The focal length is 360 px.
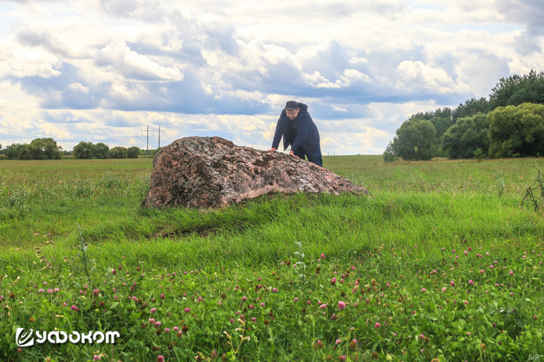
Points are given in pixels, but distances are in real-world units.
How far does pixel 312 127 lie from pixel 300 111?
667mm

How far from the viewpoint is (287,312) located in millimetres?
3676

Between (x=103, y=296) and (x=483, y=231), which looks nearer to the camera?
(x=103, y=296)

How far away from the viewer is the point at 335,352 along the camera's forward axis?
292 centimetres

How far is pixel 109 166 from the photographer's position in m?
51.0

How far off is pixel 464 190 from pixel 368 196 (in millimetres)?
5700

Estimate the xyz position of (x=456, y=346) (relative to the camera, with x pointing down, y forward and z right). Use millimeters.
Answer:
(1390, 2992, 1553)

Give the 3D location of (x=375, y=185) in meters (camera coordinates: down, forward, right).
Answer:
(0.20, 14.76, 4.30)

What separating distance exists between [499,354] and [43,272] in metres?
5.94

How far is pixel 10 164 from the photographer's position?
57406mm

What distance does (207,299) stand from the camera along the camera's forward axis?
12.8 feet

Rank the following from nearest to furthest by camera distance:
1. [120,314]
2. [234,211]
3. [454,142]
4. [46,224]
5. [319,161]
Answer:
[120,314]
[234,211]
[46,224]
[319,161]
[454,142]

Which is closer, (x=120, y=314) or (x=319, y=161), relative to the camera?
(x=120, y=314)

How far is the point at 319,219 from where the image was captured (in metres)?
7.27

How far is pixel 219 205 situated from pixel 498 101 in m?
87.0

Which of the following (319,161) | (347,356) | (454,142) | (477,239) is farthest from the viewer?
(454,142)

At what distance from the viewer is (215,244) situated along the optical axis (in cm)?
630

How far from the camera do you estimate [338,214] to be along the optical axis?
24.8ft

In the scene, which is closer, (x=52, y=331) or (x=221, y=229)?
(x=52, y=331)

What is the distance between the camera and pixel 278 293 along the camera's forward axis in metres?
3.96

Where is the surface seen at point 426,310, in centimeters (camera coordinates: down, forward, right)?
(133, 365, 158)

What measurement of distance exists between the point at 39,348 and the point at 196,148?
23.1 feet

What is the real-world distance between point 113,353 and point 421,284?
3.66 m
